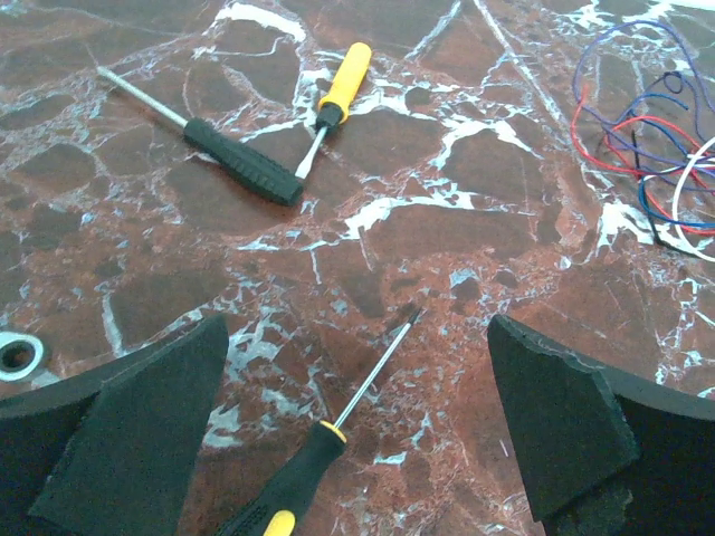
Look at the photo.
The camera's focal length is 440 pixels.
L/R of the black-and-yellow screwdriver near [302, 475] w.r.t. gripper ... Left
distance from fingertips to the orange-handled screwdriver near [341, 84] ... 18.5 cm
